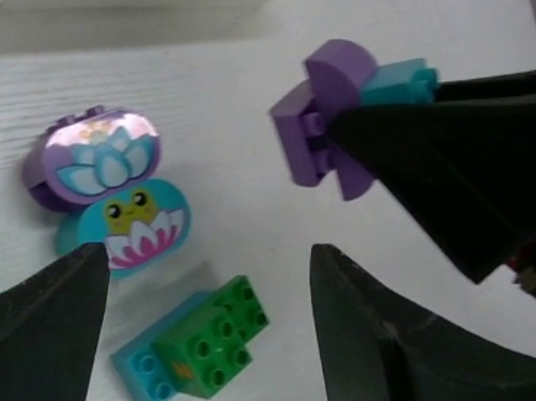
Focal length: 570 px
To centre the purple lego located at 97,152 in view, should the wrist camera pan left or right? Left
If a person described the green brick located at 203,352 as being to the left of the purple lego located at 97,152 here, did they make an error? Yes
